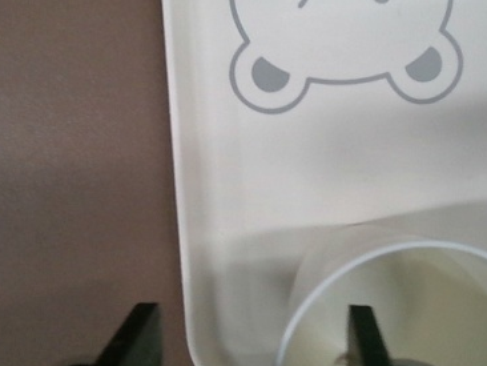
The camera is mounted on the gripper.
1. to point at the cup at [457, 309] how must the gripper move in left right and up down
0.075 m to the right and 0.000 m up, then it's aligned.
2. Would a 0.049 m advance of the TCP along its approach vector fall short of the cup at [457, 309]? (Y/N)
N.
3. State the lateral offset of the tray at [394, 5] with respect to the gripper tips.
Around 0.054 m to the right.
4. To get the tray straight ahead of the gripper, up or down in its camera view?
The gripper should go up.
5. How far away along the pointing direction is the tray from the gripper fingertips?
0.054 m forward.
